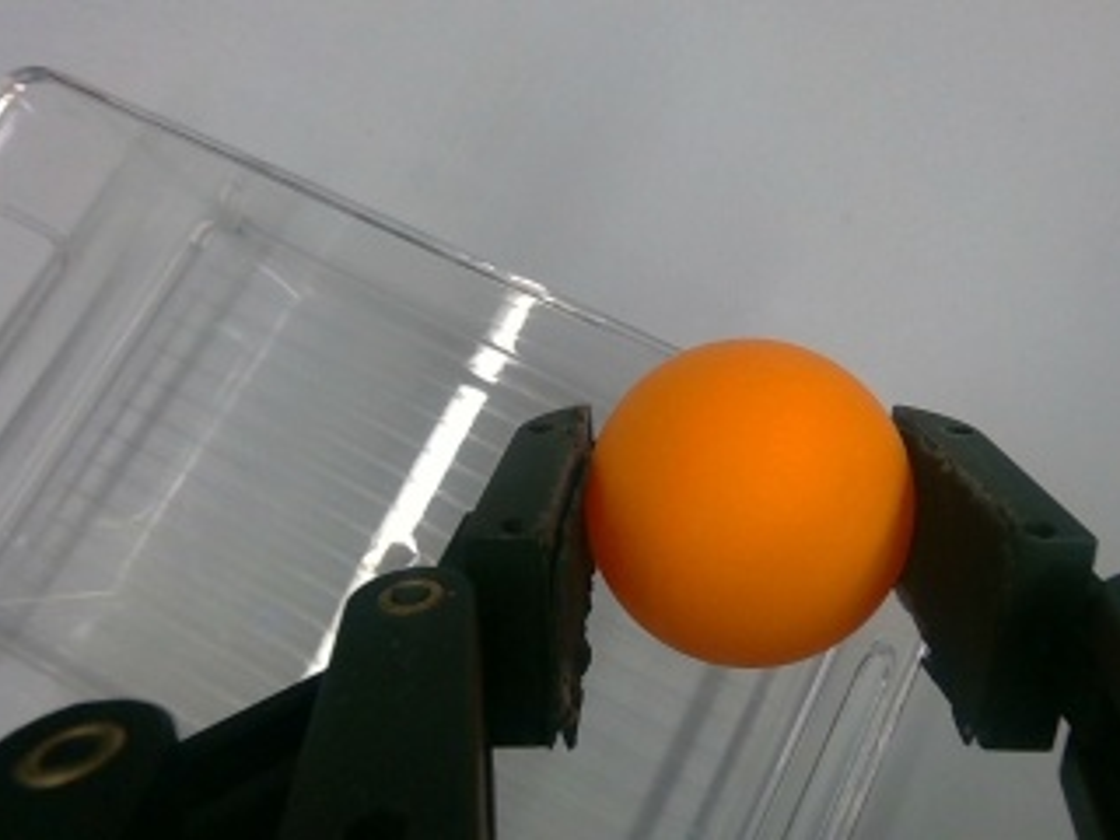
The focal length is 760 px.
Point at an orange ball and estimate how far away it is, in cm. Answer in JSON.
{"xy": [750, 477], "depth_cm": 7.4}
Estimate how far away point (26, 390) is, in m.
0.256
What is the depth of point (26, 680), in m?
0.239
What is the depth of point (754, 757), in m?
0.229
